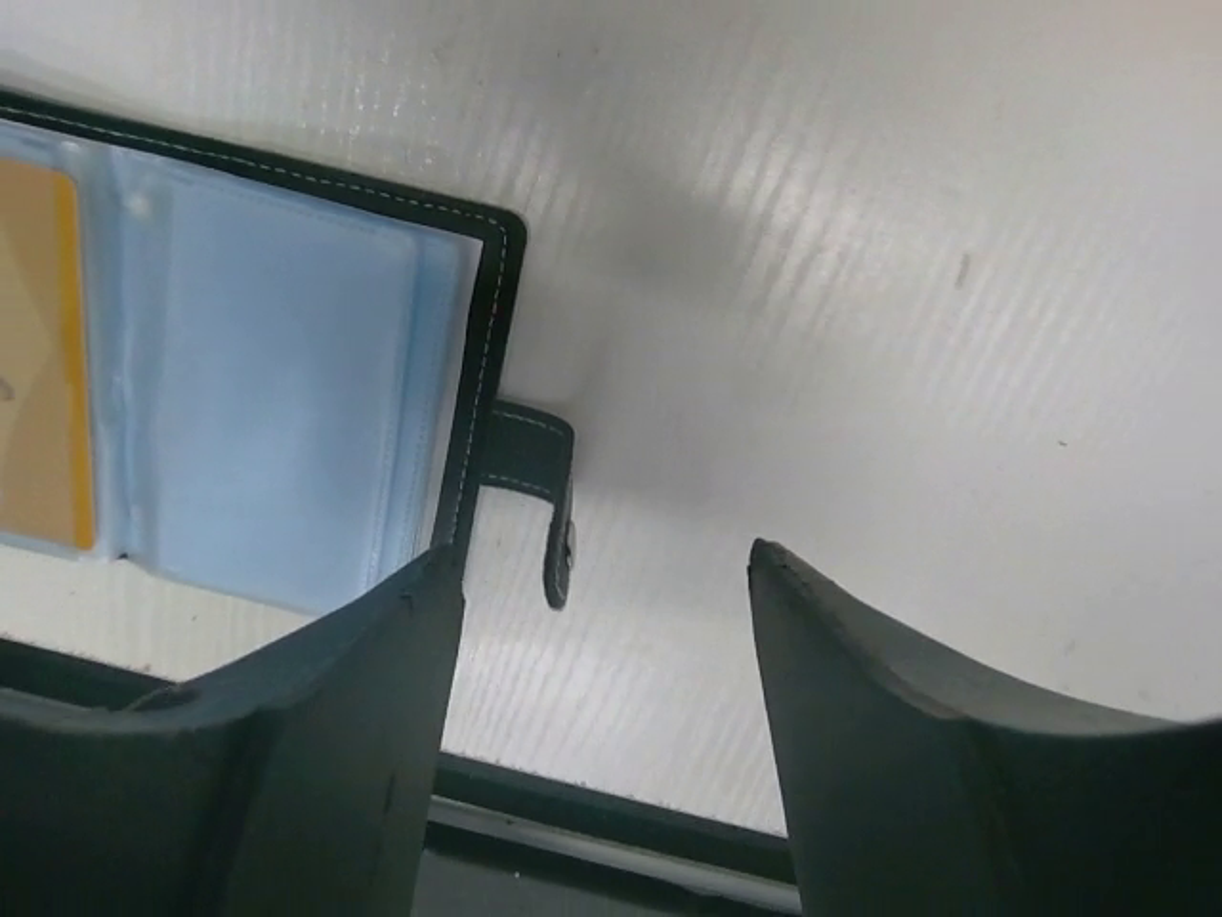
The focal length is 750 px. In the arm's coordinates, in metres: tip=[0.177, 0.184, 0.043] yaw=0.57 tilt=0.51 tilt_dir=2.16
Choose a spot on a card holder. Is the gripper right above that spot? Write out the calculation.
Card holder: pixel (252, 342)
Where the gripper would land: (609, 493)
Offset right in the picture ≈ -0.075 m
Offset up in the picture ≈ 0.039 m
Picture right, in the arm's axes = (cos(yaw), sin(yaw)) = (cos(0.57), sin(0.57)) = (0.842, 0.540)
Picture up, in the arm's axes = (-sin(yaw), cos(yaw)) = (-0.540, 0.842)
Move = offset right × picture right + offset up × picture up = -0.075 × (0.842, 0.540) + 0.039 × (-0.540, 0.842) = (-0.084, -0.008) m
Target = tip + move = (0.177, 0.184) + (-0.084, -0.008) = (0.093, 0.176) m
Length of the move = √((-0.084)² + (-0.008)²) = 0.084 m
Lined up (within 0.02 m)? 0.084 ≥ 0.02, so no
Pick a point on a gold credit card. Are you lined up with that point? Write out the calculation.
Gold credit card: pixel (44, 371)
Where the gripper would land: (609, 493)
Offset right in the picture ≈ -0.120 m
Offset up in the picture ≈ 0.033 m
Picture right, in the arm's axes = (cos(yaw), sin(yaw)) = (cos(0.57), sin(0.57)) = (0.842, 0.540)
Picture up, in the arm's axes = (-sin(yaw), cos(yaw)) = (-0.540, 0.842)
Move = offset right × picture right + offset up × picture up = -0.120 × (0.842, 0.540) + 0.033 × (-0.540, 0.842) = (-0.119, -0.037) m
Target = tip + move = (0.177, 0.184) + (-0.119, -0.037) = (0.058, 0.147) m
Length of the move = √((-0.119)² + (-0.037)²) = 0.125 m
Lined up (within 0.02 m)? 0.125 ≥ 0.02, so no
